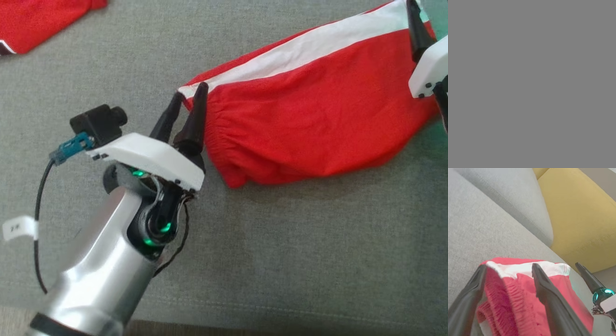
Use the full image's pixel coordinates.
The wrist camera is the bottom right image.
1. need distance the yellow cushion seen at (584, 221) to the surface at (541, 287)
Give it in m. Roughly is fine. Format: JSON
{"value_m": 0.69}
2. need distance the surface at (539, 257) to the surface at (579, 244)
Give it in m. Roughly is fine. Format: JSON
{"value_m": 0.42}
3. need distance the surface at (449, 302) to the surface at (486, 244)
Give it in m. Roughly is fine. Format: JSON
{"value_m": 0.10}
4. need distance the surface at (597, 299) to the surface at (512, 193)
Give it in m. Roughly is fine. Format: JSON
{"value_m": 0.45}
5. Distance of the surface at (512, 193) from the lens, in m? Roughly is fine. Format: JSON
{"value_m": 0.47}
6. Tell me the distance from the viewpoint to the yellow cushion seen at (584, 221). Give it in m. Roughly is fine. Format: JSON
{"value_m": 0.69}
